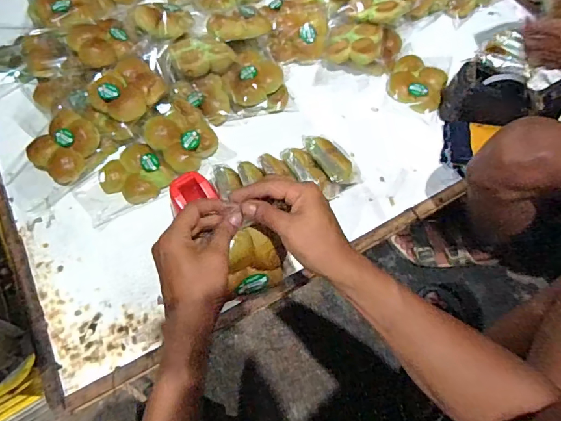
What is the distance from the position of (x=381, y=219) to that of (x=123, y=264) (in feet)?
1.474

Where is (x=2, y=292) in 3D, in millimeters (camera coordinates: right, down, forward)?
(-421, 123, 624)

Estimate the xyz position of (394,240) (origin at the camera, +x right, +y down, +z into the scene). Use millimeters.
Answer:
(261, 69, 978)

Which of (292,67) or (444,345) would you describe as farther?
(292,67)

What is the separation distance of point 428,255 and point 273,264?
577 millimetres

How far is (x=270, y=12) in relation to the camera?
90.0 centimetres

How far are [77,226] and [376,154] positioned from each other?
1.833 feet

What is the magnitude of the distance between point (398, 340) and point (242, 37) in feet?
2.097

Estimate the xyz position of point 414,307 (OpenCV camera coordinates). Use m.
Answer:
(0.129, 0.094, 0.415)

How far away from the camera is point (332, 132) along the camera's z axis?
80.6cm

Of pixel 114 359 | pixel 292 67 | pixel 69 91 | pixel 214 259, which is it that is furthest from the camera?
pixel 292 67

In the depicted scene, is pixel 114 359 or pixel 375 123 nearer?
pixel 114 359

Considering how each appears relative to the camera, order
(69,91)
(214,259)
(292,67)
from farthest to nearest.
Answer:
(292,67)
(69,91)
(214,259)

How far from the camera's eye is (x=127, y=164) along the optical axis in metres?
0.720

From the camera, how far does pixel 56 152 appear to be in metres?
0.709

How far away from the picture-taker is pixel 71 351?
0.625 metres

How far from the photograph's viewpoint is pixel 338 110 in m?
0.833

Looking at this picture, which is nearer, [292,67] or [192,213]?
[192,213]

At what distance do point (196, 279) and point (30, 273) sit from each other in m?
0.432

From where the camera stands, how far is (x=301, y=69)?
0.867 m

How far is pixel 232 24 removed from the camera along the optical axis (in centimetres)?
80.3

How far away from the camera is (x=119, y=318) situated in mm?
651

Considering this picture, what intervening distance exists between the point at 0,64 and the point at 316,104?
2.168ft
